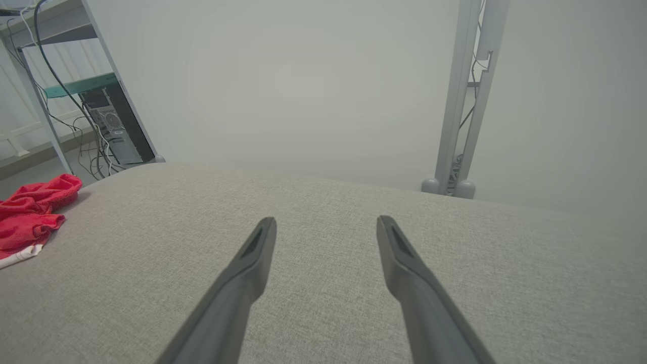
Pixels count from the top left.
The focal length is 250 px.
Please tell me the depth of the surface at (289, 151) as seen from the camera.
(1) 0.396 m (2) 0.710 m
2
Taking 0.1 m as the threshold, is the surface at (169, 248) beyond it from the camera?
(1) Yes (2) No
1
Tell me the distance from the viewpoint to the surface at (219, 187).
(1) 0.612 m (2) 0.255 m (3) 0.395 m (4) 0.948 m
3
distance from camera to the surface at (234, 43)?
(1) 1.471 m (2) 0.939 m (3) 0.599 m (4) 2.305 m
3
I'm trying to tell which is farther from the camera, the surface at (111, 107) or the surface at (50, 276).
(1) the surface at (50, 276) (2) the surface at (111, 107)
2
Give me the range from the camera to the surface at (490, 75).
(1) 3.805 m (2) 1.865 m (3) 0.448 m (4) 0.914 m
3
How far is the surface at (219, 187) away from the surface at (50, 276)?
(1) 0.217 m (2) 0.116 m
1
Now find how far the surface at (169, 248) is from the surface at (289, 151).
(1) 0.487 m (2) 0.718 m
1
